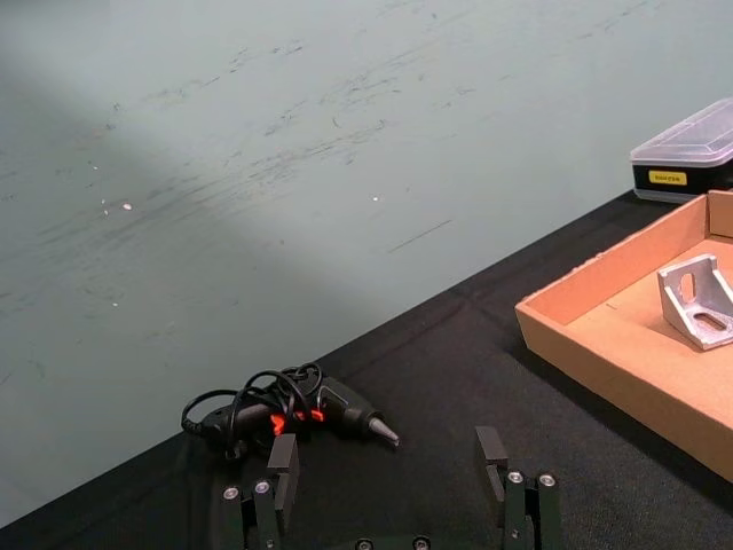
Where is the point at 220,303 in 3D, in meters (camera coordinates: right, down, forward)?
(-0.218, 0.052, 0.666)

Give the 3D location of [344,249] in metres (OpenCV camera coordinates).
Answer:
(-0.037, -0.029, 0.699)

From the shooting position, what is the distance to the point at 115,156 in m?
0.569

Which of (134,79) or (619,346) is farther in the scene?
(134,79)

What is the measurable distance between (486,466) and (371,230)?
562 mm

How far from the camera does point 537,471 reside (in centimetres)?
24.4

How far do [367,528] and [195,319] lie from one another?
1.596 ft

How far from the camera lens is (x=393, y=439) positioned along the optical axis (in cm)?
29.3

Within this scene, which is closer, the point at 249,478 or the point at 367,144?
the point at 249,478

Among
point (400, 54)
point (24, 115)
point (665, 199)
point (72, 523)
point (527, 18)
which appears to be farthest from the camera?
point (527, 18)

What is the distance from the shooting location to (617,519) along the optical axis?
209 mm

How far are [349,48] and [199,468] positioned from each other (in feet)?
1.768

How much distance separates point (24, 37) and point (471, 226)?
64.5cm

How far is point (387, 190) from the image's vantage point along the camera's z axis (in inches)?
27.30

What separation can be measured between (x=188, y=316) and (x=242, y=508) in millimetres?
561

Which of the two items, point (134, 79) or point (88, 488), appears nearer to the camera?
point (88, 488)

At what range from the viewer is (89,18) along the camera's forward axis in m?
0.519

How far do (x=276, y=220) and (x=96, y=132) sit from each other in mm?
248

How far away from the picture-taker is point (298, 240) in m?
0.673

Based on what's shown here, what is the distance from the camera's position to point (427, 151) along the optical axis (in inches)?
27.37

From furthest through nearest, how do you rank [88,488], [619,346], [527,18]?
[527,18], [88,488], [619,346]

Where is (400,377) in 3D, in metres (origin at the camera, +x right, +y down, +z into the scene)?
(0.026, 0.087, 0.361)

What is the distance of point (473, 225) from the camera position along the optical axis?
0.761m
